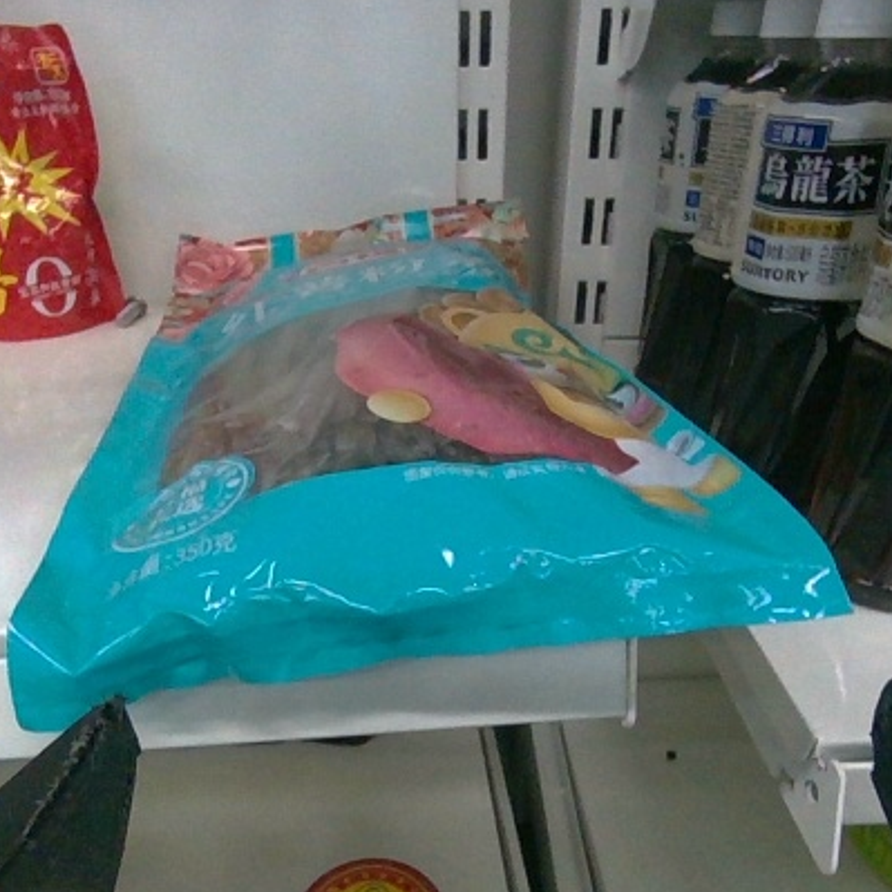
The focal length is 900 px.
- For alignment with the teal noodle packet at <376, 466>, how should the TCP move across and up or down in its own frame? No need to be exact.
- left: 0.02 m, down: 0.04 m
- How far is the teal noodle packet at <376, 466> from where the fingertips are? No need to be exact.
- 0.15 m
